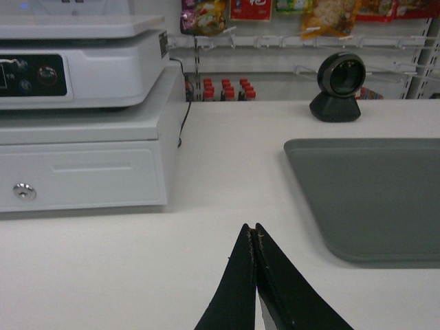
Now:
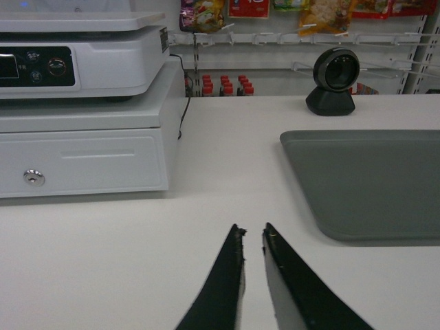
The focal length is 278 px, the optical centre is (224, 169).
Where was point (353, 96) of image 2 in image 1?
[358, 102]
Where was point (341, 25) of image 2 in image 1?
[344, 28]
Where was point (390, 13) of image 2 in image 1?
[394, 16]
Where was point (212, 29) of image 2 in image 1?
[213, 32]
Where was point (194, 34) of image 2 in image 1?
[195, 37]
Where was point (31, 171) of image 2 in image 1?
[22, 185]
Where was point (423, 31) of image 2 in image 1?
[428, 35]
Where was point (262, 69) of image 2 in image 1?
[264, 72]
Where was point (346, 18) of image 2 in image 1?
[349, 21]
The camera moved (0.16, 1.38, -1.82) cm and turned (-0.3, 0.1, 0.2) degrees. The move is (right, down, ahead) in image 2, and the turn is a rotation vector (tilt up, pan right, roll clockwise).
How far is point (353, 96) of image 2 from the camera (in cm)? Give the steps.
Same point in image 1: (358, 102)
Lens distortion: small
Without the rotation = (358, 102) rotated by (0.3, -0.1, -0.2) degrees = (357, 100)
Parallax in x = 357 - 353 = 4 px, too small to triangulate
Estimated depth ≈ 74.5 cm
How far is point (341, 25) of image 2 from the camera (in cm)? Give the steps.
Same point in image 1: (344, 28)
Lens distortion: small
Without the rotation = (344, 28) rotated by (0.3, -0.1, -0.2) degrees = (343, 26)
Parallax in x = 343 - 341 = 2 px, too small to triangulate
Estimated depth ≈ 103.4 cm
